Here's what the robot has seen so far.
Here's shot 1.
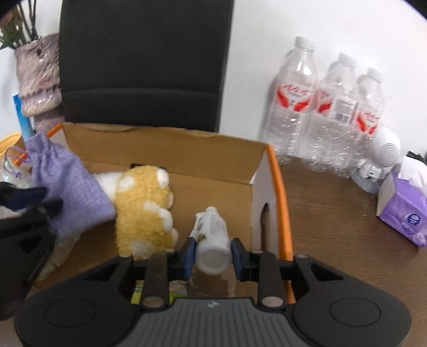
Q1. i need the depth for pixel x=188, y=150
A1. 266 millimetres.

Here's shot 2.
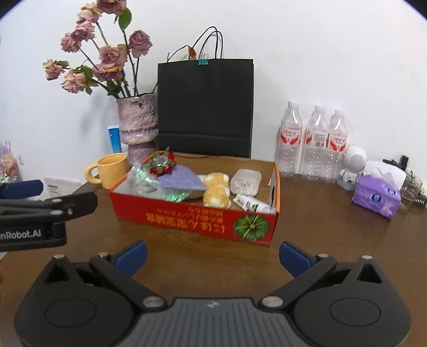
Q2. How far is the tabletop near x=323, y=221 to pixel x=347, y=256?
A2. 109 millimetres.

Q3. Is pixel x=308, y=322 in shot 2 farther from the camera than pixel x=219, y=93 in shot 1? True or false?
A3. False.

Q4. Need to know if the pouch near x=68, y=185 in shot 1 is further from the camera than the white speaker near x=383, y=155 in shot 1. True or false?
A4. False.

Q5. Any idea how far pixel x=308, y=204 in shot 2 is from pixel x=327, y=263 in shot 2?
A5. 418 millimetres.

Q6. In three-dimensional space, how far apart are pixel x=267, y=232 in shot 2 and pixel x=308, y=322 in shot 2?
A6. 289 millimetres.

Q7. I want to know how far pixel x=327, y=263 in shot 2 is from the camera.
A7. 75 millimetres.

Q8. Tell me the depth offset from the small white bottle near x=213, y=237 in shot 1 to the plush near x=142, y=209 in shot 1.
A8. 37 millimetres.

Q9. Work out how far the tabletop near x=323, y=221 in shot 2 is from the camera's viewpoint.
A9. 388 millimetres.

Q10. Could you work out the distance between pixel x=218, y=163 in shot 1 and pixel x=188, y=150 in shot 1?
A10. 44 millimetres.

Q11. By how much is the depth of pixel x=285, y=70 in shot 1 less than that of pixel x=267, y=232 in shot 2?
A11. 50 millimetres.

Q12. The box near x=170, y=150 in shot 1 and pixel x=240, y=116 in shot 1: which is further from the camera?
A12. Pixel x=240, y=116 in shot 1.

